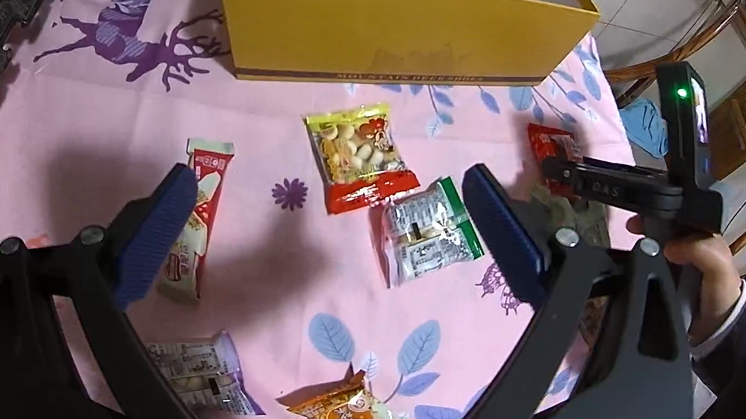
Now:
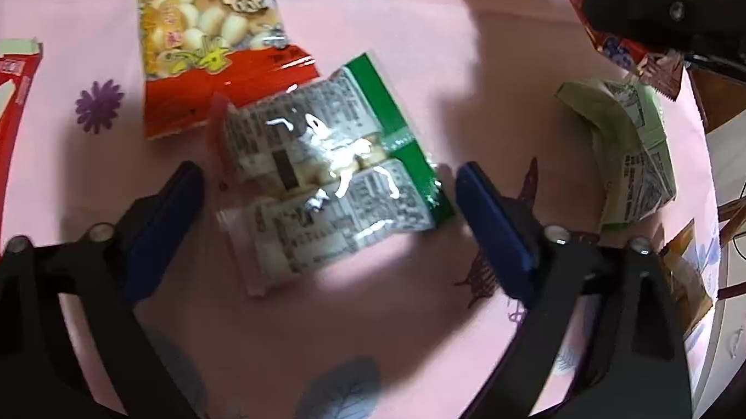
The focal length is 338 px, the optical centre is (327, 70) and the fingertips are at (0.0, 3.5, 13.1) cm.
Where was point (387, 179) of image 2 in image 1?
[456, 236]
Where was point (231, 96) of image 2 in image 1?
[379, 194]
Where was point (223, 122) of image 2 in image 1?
[389, 209]
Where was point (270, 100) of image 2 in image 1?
[410, 200]
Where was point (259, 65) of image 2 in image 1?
[392, 179]
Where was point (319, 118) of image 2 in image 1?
[430, 209]
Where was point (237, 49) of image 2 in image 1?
[382, 171]
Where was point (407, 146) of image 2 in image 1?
[464, 222]
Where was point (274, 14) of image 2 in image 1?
[396, 150]
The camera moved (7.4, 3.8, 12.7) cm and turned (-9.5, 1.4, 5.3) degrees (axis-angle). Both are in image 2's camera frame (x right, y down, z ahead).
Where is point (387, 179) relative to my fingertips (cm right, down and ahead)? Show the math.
Same point in image 1: (456, 236)
Lens distortion: too large to triangulate
Estimated depth ≈ 10.6 cm
Right of the camera ≈ 2.0 cm
Down from the camera ≈ 3.6 cm
Offset = (right, down, depth) - fingertips = (2.0, 3.6, 10.6) - (0.0, 3.5, 13.1) = (2.0, 0.1, -2.5) cm
Is that point where the fingertips would close? yes
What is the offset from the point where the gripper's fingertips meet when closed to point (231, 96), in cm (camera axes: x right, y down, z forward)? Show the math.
Same point in image 1: (379, 194)
Lens distortion: small
Without the rotation = (379, 194) rotated by (9.5, -1.4, -5.3) degrees = (377, 129)
Disparity in x = 377 - 231 = 146 px
Pixels from centre = 377 - 327 = 50 px
Depth = (focal length · move right - pixels from centre · move ahead) / disparity = (338 · 7.4 - 50 · 12.7) / 146 = (2501.2 - 635) / 146 = 1866.2 / 146 = 12.8 cm
Right of the camera = (x - centre x) · depth / focal length = (231 - 327) · 12.8 / 338 = -3.6 cm
Down from the camera = (y - centre y) · depth / focal length = (96 - 70) · 12.8 / 338 = 1.0 cm
Offset = (right, down, depth) - fingertips = (-3.6, 1.0, 12.8) - (0.0, 3.5, 13.1) = (-3.6, -2.5, -0.3) cm
Is that point where the fingertips would close? no
